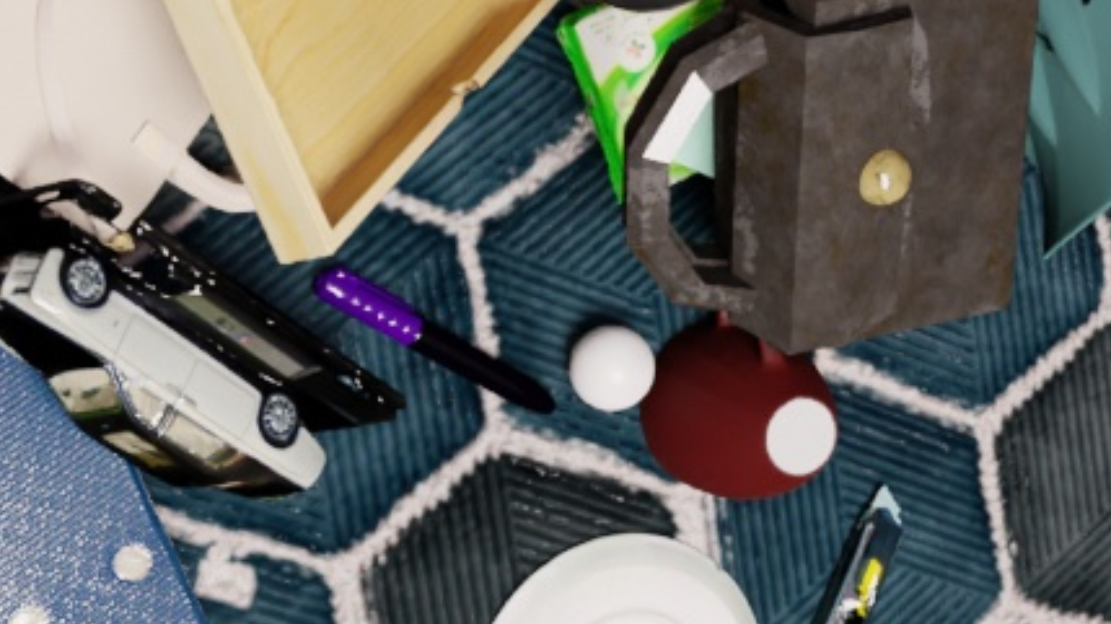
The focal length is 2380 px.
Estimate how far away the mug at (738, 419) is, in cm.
113.3
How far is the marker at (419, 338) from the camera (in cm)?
110.5
